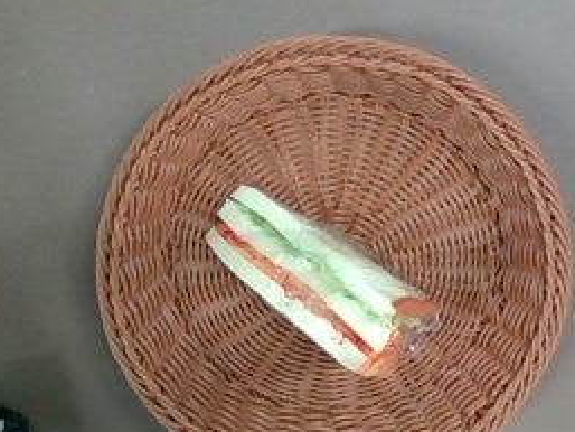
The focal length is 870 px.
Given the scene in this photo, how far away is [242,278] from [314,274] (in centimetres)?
5.3

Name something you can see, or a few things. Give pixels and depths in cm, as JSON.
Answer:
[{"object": "sandwich", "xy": [318, 280], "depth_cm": 49.4}]

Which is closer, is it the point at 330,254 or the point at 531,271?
the point at 330,254

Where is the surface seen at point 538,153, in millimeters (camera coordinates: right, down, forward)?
(151, -38, 510)

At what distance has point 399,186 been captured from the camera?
0.563 metres

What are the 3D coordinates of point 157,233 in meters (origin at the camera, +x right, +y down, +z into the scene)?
(-0.081, 0.012, 0.568)

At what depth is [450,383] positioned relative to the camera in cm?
58.0

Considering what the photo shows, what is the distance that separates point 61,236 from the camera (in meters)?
0.597

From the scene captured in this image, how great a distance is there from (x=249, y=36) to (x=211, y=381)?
0.229 m

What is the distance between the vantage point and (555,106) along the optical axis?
0.558 metres

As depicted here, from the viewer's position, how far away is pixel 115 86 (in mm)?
574

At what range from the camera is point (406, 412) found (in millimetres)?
587

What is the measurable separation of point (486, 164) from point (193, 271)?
0.204 metres

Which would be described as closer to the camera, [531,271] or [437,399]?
[531,271]

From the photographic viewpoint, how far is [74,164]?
586mm

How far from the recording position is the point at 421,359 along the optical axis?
1.935 ft

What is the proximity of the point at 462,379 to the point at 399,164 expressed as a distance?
0.152 m

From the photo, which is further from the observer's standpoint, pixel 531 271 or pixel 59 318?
pixel 59 318
